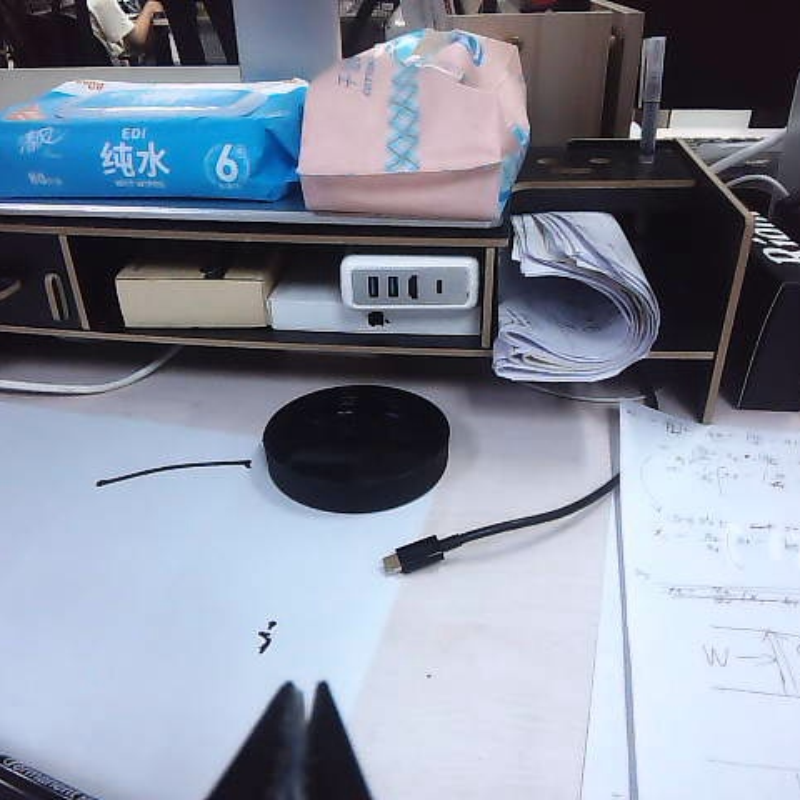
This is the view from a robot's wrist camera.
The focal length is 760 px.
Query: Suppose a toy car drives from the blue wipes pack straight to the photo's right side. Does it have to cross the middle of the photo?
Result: Yes
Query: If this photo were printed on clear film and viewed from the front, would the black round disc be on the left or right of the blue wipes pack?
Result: Right
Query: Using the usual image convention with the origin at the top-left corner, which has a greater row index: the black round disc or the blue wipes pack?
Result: The black round disc
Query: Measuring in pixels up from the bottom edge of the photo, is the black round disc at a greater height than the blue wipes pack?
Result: No
